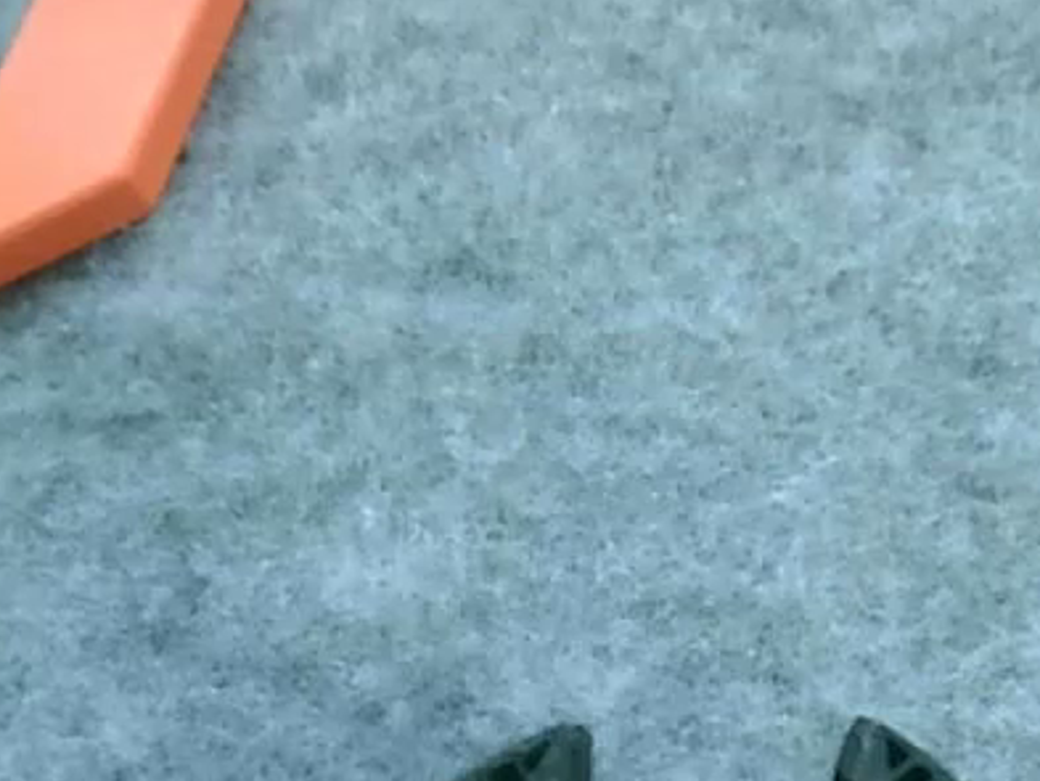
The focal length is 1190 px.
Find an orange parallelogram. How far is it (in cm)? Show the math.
Pixel: (88, 99)
Edges: (0, 67), (179, 154)
Size in the image = √((179 - 0)² + (154 - 67)²) = 199 px
True size ≈ 2.8 cm
Depth = focal length · true size / size in the image = 1190 · 2.8 / 199 = 16.7 cm
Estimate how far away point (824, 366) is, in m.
0.158
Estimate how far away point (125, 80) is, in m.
0.165
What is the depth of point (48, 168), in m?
0.162
